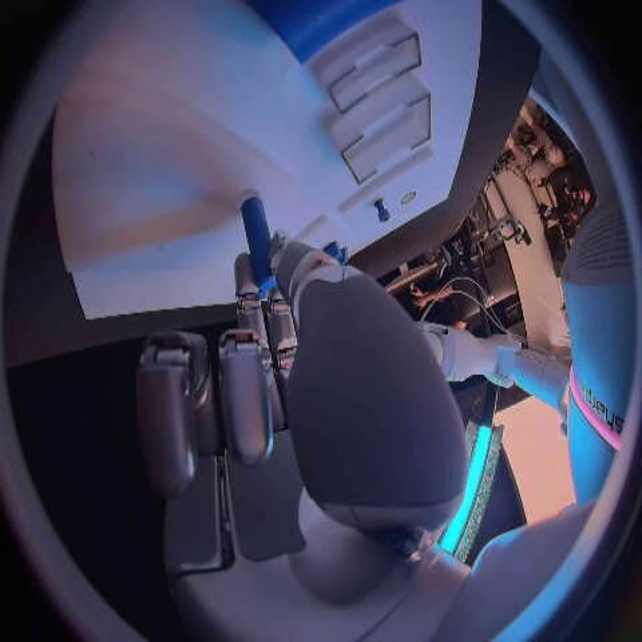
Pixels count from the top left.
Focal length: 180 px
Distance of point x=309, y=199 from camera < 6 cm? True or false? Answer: False
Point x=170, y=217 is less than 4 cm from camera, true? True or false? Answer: False
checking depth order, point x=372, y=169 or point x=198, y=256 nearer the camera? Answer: Point x=372, y=169
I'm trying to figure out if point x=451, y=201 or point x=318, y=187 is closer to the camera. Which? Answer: Point x=318, y=187
